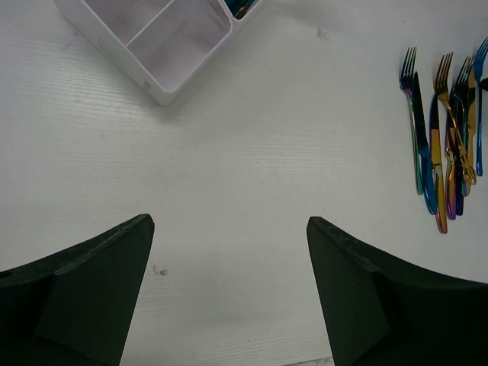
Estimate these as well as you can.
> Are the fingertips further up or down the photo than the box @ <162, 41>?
The fingertips are further down in the photo.
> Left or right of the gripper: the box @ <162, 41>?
The answer is left.
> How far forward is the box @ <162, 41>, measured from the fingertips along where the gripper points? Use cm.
21.9 centimeters from the fingertips.
